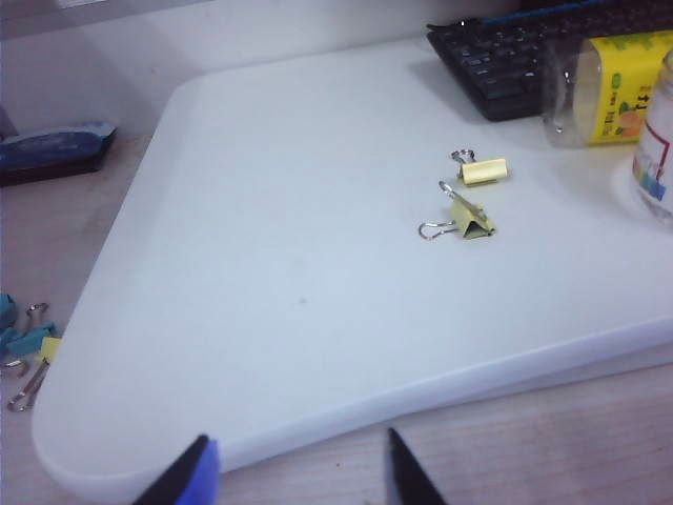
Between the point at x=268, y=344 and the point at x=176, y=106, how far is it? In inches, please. I'd say 13.1 inches.
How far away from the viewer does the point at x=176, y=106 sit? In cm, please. Depth: 46.2 centimetres.
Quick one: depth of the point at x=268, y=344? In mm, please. I'd estimate 214 millimetres.
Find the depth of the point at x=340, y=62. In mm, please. I'd estimate 501 millimetres.
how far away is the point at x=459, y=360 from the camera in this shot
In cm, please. Somewhere near 19.4 centimetres.
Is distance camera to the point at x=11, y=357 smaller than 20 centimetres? Nope.
